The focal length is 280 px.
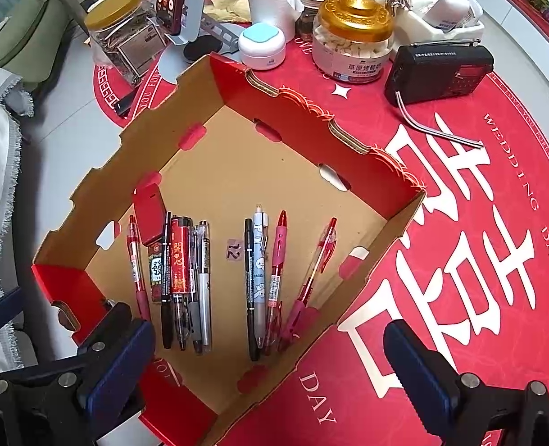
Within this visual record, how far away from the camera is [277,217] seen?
0.930 feet

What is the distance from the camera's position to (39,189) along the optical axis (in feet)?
2.745

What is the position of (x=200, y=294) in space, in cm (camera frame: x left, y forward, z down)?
(7.3, 26.1, 7.0)

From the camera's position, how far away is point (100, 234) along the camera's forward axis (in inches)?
11.05

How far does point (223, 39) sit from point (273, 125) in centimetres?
16.4

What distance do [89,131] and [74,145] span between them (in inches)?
3.44

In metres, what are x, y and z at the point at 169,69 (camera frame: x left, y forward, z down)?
(0.156, 0.353, -0.235)

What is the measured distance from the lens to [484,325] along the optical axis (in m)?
0.239

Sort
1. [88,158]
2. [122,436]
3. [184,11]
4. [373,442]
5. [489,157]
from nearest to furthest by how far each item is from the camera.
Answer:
[373,442], [184,11], [489,157], [122,436], [88,158]

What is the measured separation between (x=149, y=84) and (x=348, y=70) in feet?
0.930

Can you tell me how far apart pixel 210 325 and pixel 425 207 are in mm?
263

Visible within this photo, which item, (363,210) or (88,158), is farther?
(88,158)

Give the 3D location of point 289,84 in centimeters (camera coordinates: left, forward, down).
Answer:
(-2.0, 32.9, -18.1)

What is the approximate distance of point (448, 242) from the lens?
267 millimetres

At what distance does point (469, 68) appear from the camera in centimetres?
24.4

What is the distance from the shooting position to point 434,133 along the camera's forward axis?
0.295 metres

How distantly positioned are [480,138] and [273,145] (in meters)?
0.289

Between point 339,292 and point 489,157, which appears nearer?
point 339,292

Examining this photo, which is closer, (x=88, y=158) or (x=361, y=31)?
(x=361, y=31)

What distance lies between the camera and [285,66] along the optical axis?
0.337 metres

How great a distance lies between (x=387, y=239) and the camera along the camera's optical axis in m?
0.217

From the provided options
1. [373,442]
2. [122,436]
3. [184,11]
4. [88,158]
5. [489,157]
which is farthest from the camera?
[88,158]

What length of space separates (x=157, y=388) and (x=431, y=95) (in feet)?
1.510
